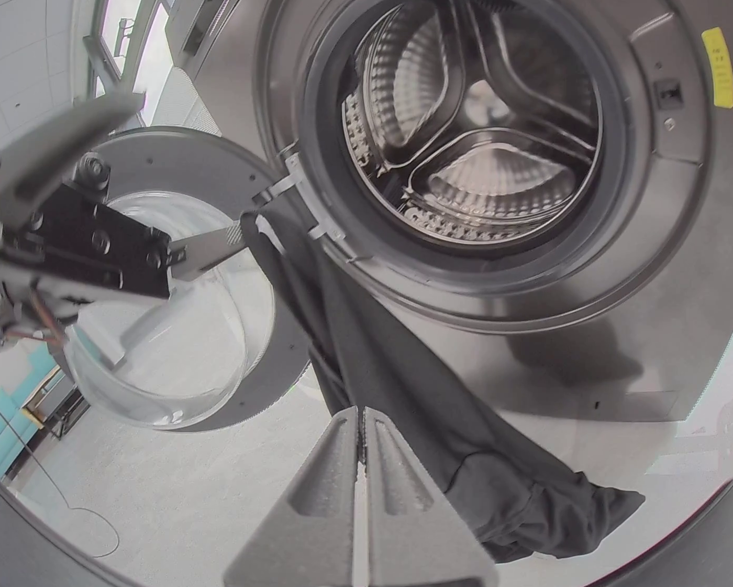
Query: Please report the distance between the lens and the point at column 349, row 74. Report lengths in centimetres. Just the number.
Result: 25.1
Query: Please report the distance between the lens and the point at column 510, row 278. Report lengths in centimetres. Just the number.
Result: 27.4
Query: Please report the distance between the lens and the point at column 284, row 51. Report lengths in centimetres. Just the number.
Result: 21.2
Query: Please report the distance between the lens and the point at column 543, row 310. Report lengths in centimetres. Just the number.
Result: 28.5
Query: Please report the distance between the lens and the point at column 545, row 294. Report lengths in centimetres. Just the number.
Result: 27.0
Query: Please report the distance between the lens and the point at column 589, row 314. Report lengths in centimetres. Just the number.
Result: 24.4
